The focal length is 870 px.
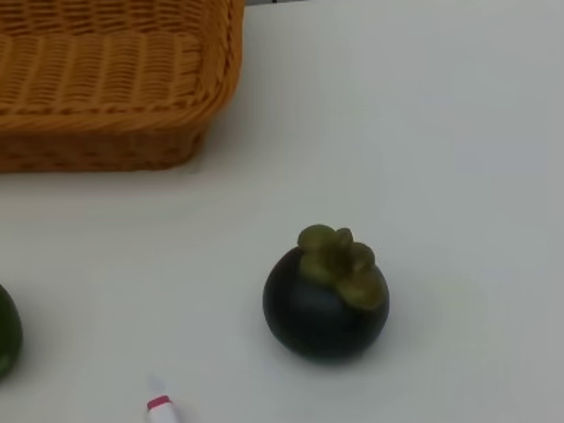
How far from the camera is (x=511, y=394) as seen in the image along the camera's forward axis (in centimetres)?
41.8

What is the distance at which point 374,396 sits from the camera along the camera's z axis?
42.1 centimetres

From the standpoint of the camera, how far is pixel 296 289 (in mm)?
409

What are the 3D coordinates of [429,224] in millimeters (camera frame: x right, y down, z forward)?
(84, 7, 497)

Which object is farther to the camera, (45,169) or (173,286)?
(45,169)

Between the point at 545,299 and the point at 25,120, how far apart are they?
296 millimetres

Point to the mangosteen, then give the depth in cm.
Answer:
(325, 296), 40.2 cm

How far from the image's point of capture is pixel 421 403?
417 mm

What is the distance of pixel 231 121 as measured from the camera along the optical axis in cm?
56.9

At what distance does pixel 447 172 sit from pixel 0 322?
0.887ft

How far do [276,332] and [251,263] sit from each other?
71 millimetres

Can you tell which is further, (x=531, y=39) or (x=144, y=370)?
(x=531, y=39)

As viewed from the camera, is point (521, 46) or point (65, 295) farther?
point (521, 46)

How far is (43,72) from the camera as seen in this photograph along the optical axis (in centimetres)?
61.2

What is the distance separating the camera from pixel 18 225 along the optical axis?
1.682ft

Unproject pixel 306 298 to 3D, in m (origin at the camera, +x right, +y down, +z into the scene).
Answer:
(0.012, 0.040, 0.405)

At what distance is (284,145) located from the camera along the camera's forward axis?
1.803ft

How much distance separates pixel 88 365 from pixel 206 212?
0.12m
